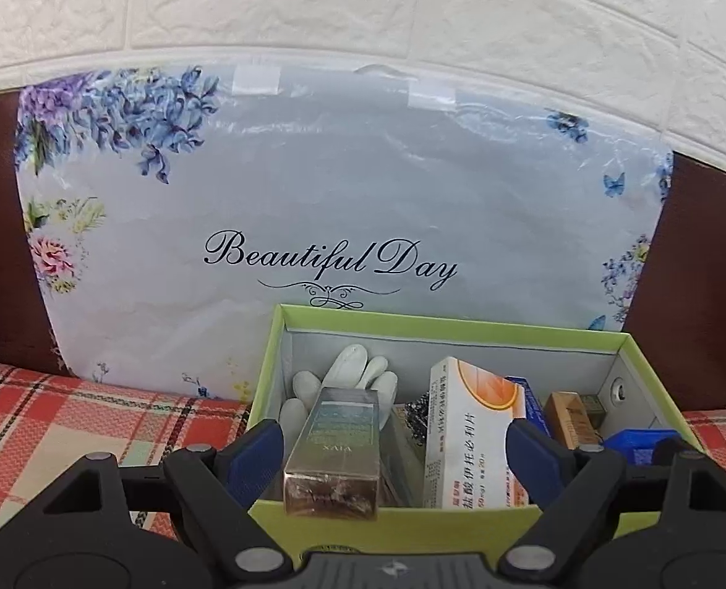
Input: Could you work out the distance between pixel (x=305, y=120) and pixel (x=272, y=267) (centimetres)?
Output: 10.3 cm
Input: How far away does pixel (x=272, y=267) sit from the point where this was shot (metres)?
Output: 0.313 m
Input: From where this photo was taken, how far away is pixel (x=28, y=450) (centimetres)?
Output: 27.6 cm
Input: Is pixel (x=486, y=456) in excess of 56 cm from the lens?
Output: No
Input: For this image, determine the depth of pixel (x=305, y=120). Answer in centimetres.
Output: 26.6 cm
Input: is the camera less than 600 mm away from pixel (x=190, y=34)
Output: Yes
